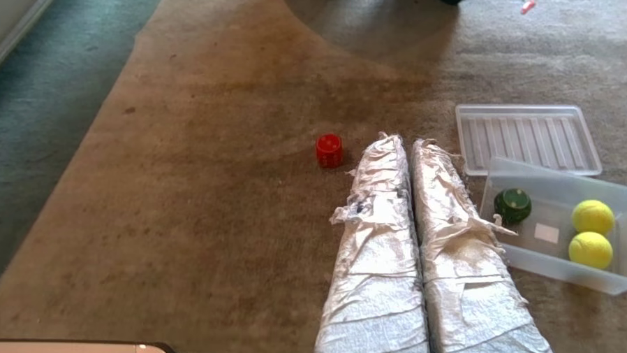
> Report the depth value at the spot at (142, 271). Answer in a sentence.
The spot at (142, 271) is at a depth of 804 mm.
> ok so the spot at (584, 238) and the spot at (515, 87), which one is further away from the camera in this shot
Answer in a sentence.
Seen from the camera, of the spot at (584, 238) and the spot at (515, 87) the further one is the spot at (515, 87).
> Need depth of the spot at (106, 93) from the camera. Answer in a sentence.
The spot at (106, 93) is at a depth of 1078 mm.
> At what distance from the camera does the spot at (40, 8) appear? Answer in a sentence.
In camera coordinates, the spot at (40, 8) has a depth of 1039 mm.
